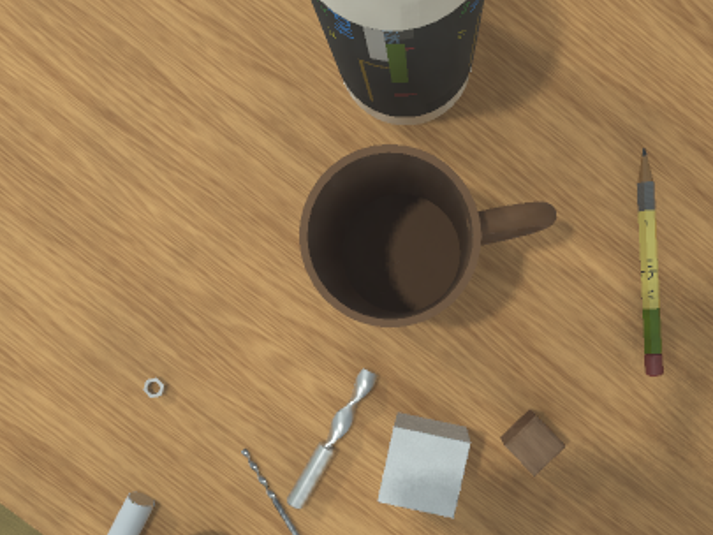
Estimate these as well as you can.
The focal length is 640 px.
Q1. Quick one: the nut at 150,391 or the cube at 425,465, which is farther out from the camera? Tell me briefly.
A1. I think the nut.

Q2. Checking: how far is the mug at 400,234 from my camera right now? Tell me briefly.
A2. 329 mm, roughly.

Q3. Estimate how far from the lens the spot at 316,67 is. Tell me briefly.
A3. Maybe 342 mm.

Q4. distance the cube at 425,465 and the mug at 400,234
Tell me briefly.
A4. approx 116 mm

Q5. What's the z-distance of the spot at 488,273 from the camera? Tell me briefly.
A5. I'd estimate 327 mm.

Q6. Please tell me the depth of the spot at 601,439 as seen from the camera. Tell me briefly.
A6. I'd say 317 mm.

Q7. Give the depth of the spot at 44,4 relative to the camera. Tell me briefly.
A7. Looks like 359 mm.

